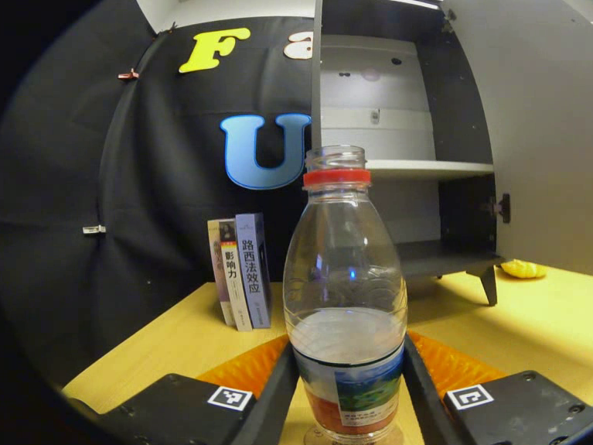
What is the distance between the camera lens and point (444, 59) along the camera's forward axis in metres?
0.46

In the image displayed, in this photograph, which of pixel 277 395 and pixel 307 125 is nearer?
pixel 277 395

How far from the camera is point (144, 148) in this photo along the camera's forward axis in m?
0.79

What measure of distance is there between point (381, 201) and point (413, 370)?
573 mm

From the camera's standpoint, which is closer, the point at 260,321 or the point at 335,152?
the point at 335,152

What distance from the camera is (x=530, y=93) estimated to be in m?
0.21

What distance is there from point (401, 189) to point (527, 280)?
1.660 feet

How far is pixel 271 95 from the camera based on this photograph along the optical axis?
814mm

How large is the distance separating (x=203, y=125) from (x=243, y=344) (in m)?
0.80

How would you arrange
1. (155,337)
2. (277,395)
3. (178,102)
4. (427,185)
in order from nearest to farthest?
(277,395)
(155,337)
(427,185)
(178,102)

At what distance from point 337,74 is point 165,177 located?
701mm

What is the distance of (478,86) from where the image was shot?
1.152 ft

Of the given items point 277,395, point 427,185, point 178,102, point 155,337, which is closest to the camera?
point 277,395

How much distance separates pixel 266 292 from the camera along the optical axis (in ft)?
1.68

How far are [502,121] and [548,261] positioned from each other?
1.011 feet

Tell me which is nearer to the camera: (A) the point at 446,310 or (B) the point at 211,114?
(A) the point at 446,310

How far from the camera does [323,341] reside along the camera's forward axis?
96 mm

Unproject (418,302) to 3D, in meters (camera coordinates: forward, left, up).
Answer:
(0.514, -0.285, -0.223)

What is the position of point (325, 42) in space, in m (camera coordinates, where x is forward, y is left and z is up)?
(0.621, -0.056, 0.685)

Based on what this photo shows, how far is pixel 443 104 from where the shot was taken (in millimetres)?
525

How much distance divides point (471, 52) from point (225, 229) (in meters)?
0.69

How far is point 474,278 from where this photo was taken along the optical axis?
587mm

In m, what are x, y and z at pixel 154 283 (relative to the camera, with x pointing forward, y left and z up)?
(0.837, 0.575, -0.266)
